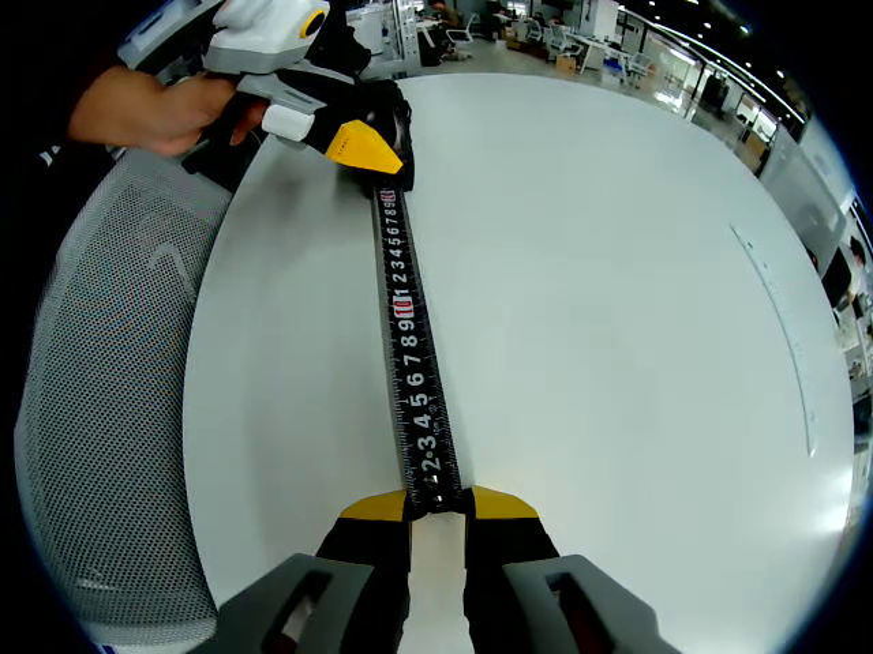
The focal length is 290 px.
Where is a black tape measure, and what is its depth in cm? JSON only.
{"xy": [423, 428], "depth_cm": 11.6}
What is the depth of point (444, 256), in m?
0.167
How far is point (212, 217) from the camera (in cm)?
22.5
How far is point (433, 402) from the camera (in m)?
0.121
